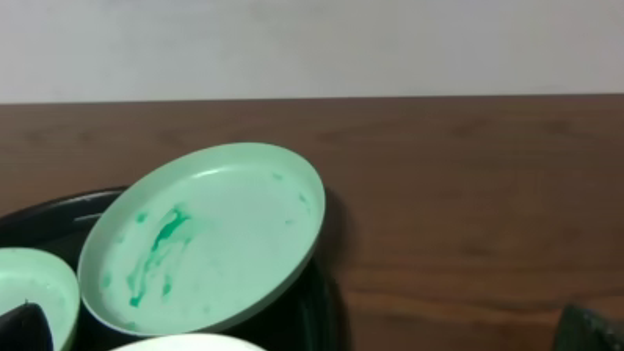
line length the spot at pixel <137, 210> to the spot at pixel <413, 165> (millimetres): 245
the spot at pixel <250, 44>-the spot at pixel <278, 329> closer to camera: spot at pixel <278, 329>
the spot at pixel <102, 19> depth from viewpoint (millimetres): 634
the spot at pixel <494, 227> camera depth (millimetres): 383
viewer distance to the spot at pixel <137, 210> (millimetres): 399
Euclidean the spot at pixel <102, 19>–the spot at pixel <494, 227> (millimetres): 532
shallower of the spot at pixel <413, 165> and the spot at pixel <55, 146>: spot at pixel <413, 165>
